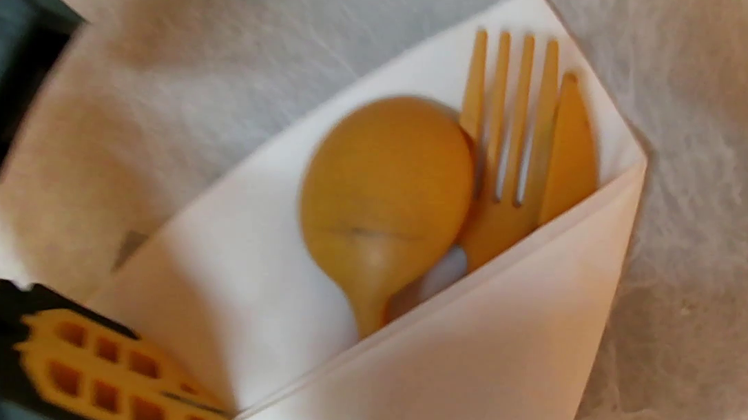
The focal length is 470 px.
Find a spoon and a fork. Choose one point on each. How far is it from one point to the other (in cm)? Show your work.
Spoon: at (389, 178), depth ≈ 9.3 cm
Fork: at (499, 220), depth ≈ 10.0 cm
Offset across the image ≈ 2.5 cm
Depth offset = 10.0 − 9.3 = 0.7 cm
Total distance = √(offset across the image² + depth offset²) = √(2.5² + 0.7²) = 2.6 cm
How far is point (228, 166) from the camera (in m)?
0.115
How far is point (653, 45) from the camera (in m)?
0.097
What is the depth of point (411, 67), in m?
0.106
